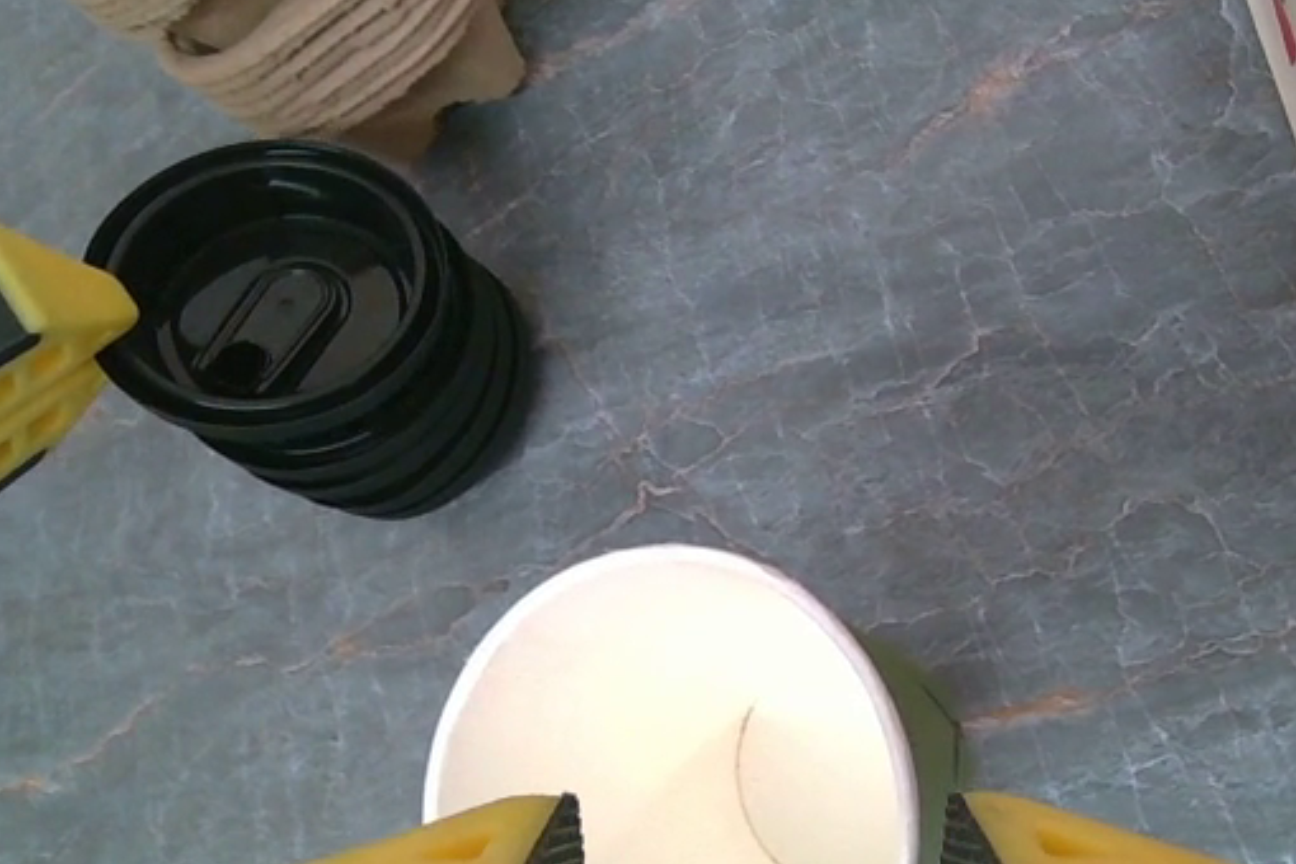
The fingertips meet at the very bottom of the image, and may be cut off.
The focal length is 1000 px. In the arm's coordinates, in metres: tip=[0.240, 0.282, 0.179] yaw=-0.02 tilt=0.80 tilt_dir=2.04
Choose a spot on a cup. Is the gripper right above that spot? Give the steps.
Cup: pixel (761, 763)
Where the gripper would land: (924, 792)
Offset right in the image: about -0.074 m
Offset up in the image: about -0.002 m
Image right, in the arm's axes = (cos(yaw), sin(yaw)) = (cos(-0.02), sin(-0.02)) = (1.000, -0.020)
Image up, in the arm's axes = (-sin(yaw), cos(yaw)) = (0.020, 1.000)
Move = offset right * image right + offset up * image up = -0.074 * (1.000, -0.020) + (-0.002) * (0.020, 1.000) = (-0.074, -0.001) m
Target = tip + move = (0.240, 0.282) + (-0.074, -0.001) = (0.166, 0.281) m
Length of the move = sqrt((-0.074)^2 + (-0.001)^2) = 0.074 m
Lined up (within 0.02 m)? 0.074 >= 0.02, so no
